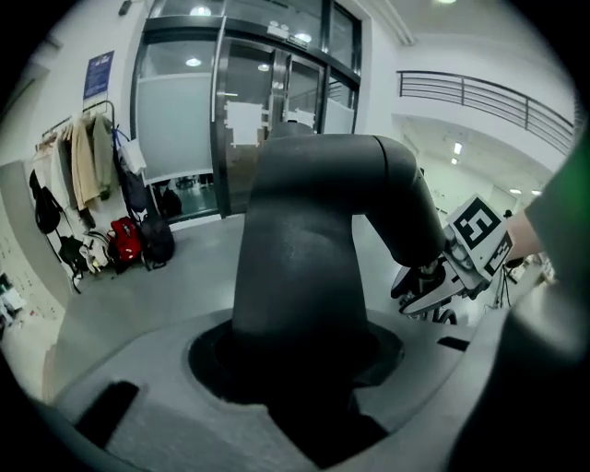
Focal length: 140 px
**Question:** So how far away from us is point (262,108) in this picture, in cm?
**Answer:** 146.9 cm

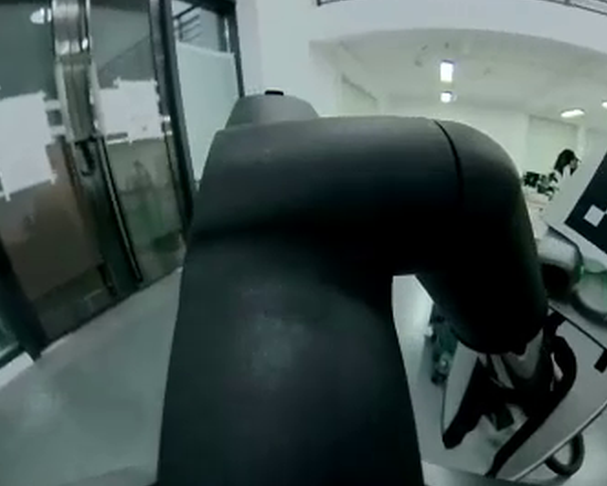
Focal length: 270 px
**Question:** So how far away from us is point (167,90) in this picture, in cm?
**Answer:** 216.4 cm

